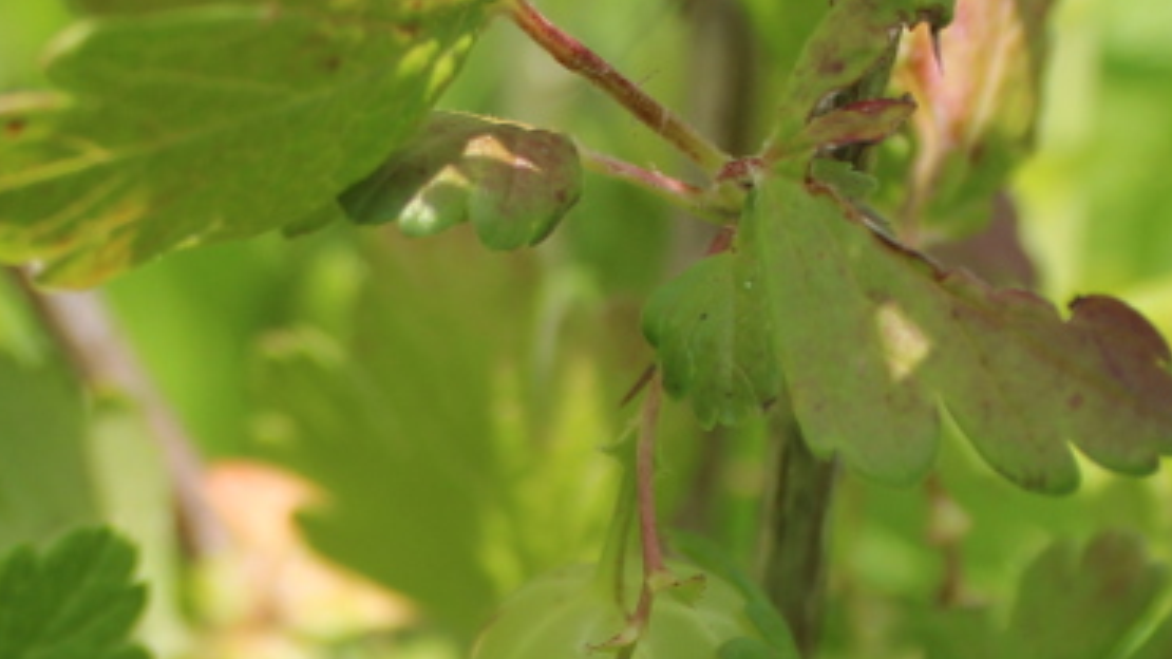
direct distance the leaf stem at (616, 87)–point (445, 378): 5.7cm
point (546, 476) vs the leaf stem at (616, 87) farther: point (546, 476)
extra camera distance point (55, 616) compared to point (799, 321): 3.3cm
camera-to-point (445, 378) distance: 22.4cm
point (55, 616) to point (799, 321) straight line: 5.2cm
